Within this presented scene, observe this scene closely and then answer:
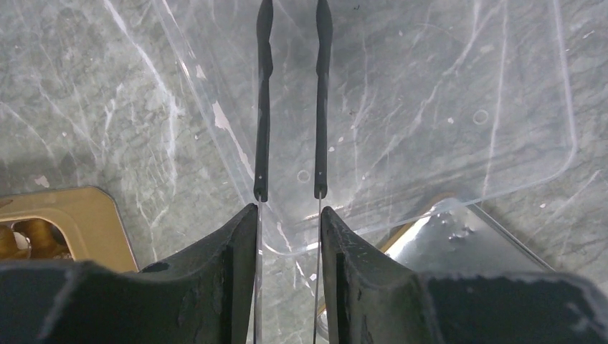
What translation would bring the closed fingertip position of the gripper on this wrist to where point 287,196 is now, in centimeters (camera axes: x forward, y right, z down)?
(11.5, -0.7, 0.2)

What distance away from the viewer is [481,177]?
0.813 feet

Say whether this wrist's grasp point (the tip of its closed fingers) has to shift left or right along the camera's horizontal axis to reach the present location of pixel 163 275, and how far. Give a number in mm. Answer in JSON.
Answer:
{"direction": "left", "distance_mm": 24}

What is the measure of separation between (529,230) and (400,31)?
196mm

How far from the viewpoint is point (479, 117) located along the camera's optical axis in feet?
0.766

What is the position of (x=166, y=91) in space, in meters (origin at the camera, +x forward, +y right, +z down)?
(0.243, -0.108, -0.065)

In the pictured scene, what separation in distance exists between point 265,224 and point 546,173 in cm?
23.3

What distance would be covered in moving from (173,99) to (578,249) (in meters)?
0.361

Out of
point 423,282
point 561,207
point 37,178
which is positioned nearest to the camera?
point 423,282

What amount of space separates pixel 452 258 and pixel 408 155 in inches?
4.07

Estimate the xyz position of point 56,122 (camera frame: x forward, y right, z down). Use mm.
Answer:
(257, -208, -44)

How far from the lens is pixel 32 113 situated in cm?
25.6

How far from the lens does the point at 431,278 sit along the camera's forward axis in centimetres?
3.4

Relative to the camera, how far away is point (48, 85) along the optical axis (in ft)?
0.814

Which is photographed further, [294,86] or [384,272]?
[294,86]

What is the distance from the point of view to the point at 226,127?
249 mm

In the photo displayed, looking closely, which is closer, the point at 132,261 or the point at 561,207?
the point at 561,207

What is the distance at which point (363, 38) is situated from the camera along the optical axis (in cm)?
22.2

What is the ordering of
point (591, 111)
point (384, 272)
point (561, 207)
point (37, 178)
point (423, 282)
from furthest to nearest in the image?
point (37, 178), point (561, 207), point (591, 111), point (384, 272), point (423, 282)

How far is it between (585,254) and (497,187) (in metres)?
0.102

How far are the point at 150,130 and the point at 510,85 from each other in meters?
0.280

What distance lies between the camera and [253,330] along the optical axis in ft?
1.012

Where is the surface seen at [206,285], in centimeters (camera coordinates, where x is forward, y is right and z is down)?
(6.9, -2.2, 2.5)

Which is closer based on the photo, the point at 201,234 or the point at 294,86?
the point at 294,86

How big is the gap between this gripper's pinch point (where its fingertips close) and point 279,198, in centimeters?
11.6

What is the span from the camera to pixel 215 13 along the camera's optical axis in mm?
224

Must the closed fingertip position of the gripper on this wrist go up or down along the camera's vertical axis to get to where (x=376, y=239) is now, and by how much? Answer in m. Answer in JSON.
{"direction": "down", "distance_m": 0.039}
